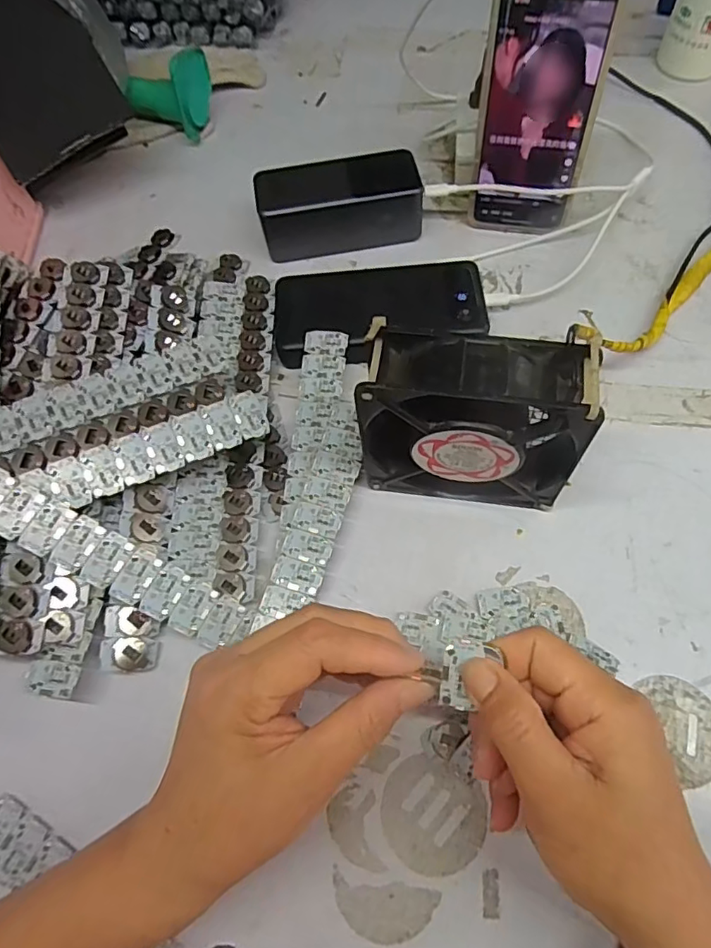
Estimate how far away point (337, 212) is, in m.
0.423
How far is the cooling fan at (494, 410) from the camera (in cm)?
31.7
